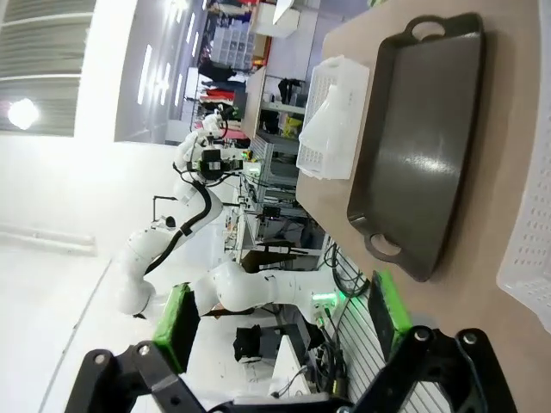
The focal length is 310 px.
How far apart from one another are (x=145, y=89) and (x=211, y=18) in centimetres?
200.9

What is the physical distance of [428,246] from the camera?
1.400 feet

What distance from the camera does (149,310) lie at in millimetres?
909

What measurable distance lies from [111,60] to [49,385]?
4.125 metres

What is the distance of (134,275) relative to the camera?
895 mm

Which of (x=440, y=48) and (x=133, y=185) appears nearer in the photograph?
(x=440, y=48)

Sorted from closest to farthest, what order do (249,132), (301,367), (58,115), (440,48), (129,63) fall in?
(440,48)
(301,367)
(249,132)
(58,115)
(129,63)

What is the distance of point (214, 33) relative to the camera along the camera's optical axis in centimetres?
537.0

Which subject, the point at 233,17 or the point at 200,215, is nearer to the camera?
the point at 200,215

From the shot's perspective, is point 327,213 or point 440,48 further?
point 327,213

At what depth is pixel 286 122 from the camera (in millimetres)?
4380

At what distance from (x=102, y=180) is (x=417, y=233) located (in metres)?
4.682

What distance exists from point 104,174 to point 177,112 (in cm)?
326.0

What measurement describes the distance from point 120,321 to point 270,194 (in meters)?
2.469

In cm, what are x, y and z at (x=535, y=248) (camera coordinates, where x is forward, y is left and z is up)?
(21.8, -24.0, -3.1)

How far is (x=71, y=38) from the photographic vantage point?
3.284 meters

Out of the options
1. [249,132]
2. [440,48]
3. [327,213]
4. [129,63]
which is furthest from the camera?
[129,63]

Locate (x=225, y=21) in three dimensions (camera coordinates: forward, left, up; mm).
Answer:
(5346, 1022, 3870)

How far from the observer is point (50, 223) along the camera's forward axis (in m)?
4.039

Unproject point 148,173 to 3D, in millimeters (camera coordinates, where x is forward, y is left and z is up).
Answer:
(4377, 1907, 626)

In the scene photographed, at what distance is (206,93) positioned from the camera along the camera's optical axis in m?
4.305

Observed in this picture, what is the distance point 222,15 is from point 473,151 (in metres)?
6.445

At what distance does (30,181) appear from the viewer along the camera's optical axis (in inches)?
147.16
